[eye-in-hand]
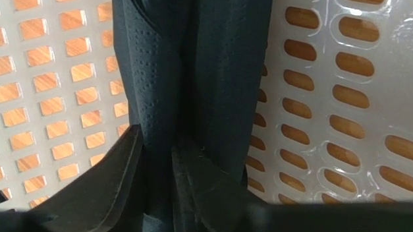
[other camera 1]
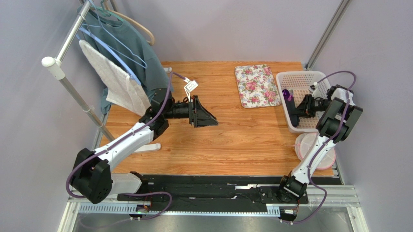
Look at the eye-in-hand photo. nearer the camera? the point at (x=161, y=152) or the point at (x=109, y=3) the point at (x=161, y=152)
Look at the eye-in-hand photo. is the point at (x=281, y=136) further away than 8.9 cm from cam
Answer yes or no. yes
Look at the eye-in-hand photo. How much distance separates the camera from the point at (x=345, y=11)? about 11.0 cm
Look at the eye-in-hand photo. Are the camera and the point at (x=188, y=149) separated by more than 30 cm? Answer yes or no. no
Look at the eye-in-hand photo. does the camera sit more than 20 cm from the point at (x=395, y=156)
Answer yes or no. no
